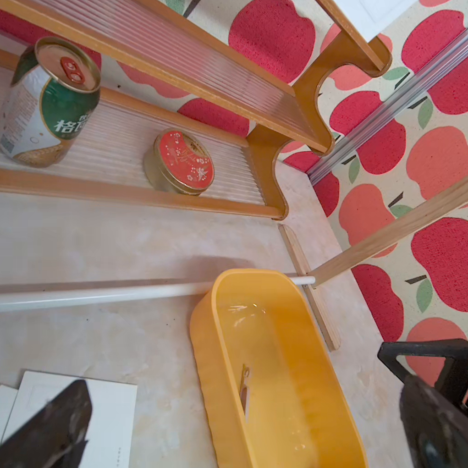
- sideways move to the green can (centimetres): 16.1 to the left
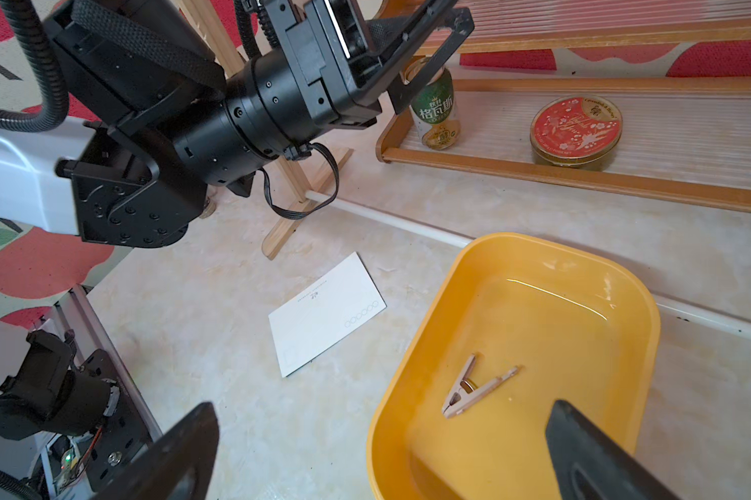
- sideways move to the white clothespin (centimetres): 7.8 to the right
